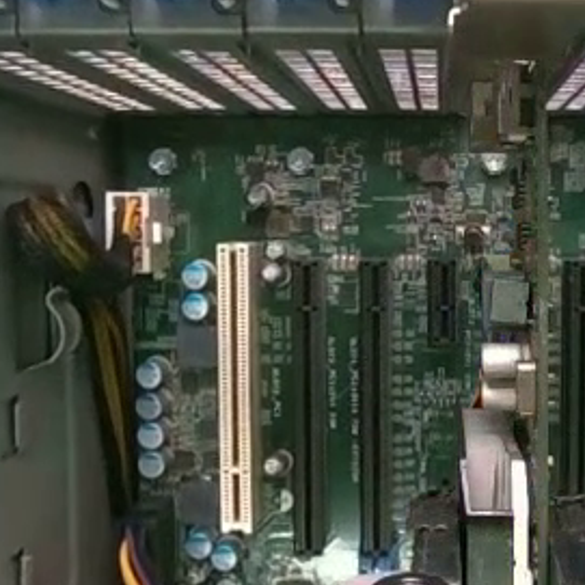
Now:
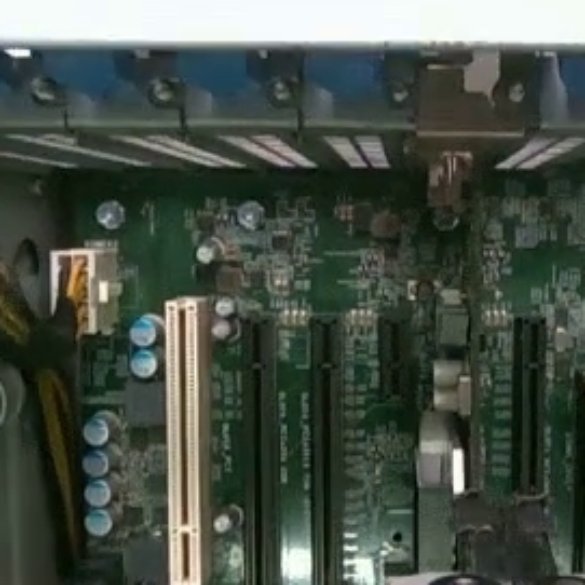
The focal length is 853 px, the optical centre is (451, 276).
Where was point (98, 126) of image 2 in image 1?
[161, 34]
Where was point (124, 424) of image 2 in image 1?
[175, 368]
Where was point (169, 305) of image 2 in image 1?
[220, 247]
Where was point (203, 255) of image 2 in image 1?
[254, 199]
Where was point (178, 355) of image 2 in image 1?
[229, 297]
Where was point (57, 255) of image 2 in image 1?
[112, 196]
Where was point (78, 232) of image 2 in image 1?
[130, 180]
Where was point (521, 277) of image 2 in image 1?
[569, 222]
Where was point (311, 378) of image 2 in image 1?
[360, 322]
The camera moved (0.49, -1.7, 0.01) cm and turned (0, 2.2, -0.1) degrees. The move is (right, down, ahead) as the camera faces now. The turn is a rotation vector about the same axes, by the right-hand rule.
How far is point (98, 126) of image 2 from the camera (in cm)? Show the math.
Same point in image 1: (161, 34)
Lens distortion: small
Corrected for the turn = (161, 34) rotated by (0, -2.2, 0.1) degrees = (124, 30)
Disparity in y = 30 - 126 = -96 px
Pixels from centre = 30 - 276 = -246 px
Depth = (focal length * move down - pixels from centre * move ahead) / disparity = (853 * (-1.7) - (-246) * 0.01) / (-96) = (-1450.1 - (-2.46)) / (-96) = -1447.64 / (-96) = 15.1 cm
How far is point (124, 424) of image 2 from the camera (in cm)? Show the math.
Same point in image 1: (175, 368)
Lens distortion: small
Corrected for the turn = (175, 368) rotated by (0, -2.2, 0.1) degrees = (138, 369)
Disparity in y = 369 - 424 = -55 px
Pixels from centre = 369 - 276 = 93 px
Depth = (focal length * move down - pixels from centre * move ahead) / disparity = (853 * (-1.7) - 93 * 0.01) / (-55) = (-1450.1 - 0.93) / (-55) = -1451.03 / (-55) = 26.4 cm
